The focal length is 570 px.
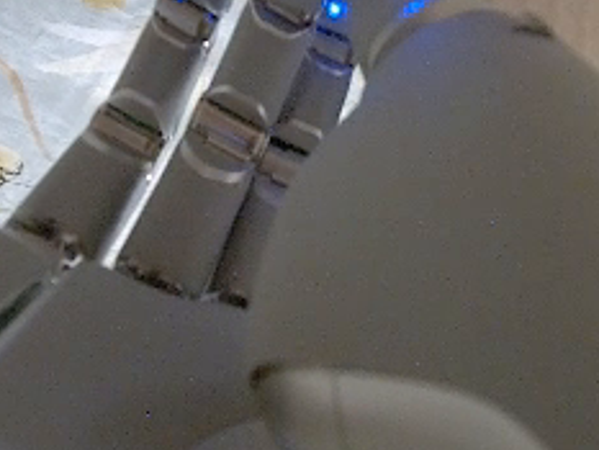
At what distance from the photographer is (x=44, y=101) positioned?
1.288 ft

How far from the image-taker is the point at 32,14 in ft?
1.15

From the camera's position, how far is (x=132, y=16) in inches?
14.12

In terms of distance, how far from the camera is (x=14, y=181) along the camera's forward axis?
0.44 meters
